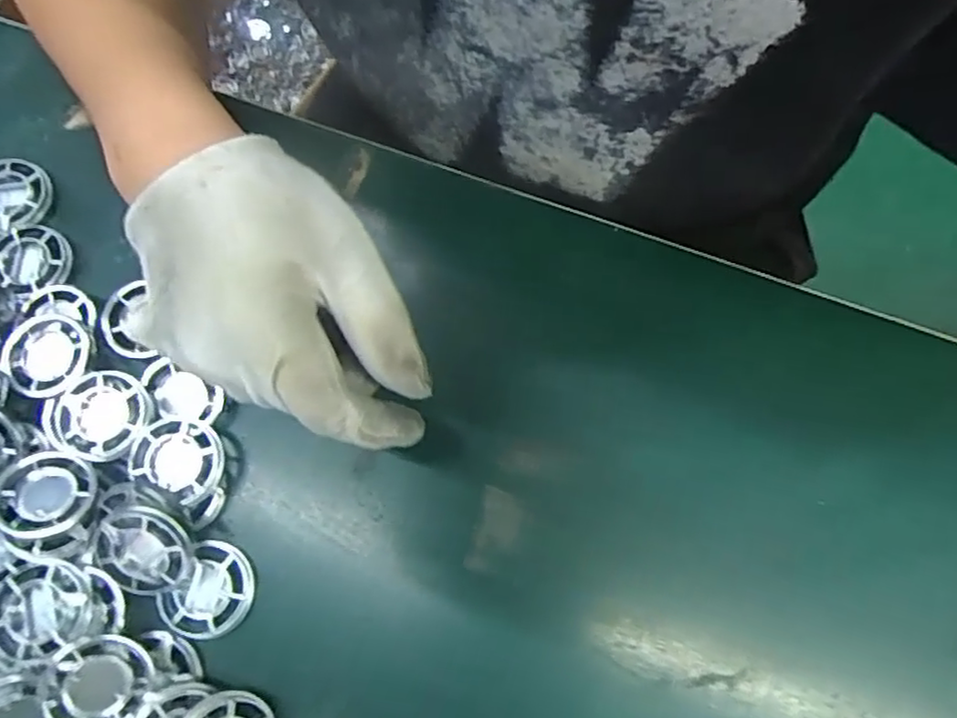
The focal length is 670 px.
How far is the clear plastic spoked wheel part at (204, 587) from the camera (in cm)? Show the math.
Edge pixels: (242, 551), (177, 634)
Actual span ≈ 4.4 cm
Span in pixels = √((242 - 177)² + (634 - 551)²) = 105 px
Distance from the camera = focal length · actual span / span in pixels = 670 · 4.4 / 105 = 28.1 cm
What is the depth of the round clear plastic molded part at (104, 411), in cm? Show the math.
Edge pixels: (42, 415), (153, 415)
Actual span ≈ 4.9 cm
Span in pixels = 153 - 42 = 111 px
Distance from the camera = focal length · actual span / span in pixels = 670 · 4.9 / 111 = 29.6 cm
